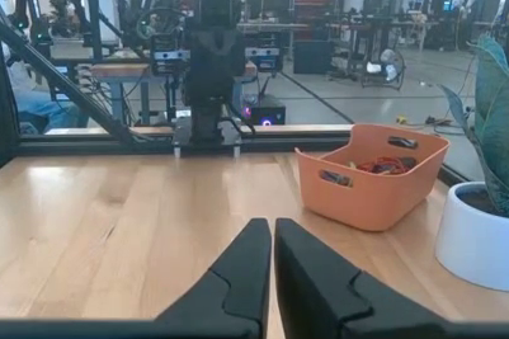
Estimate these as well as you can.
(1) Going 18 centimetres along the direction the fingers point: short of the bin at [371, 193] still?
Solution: yes
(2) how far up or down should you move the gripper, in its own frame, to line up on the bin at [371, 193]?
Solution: 12.3 centimetres down
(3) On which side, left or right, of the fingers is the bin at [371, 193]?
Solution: right
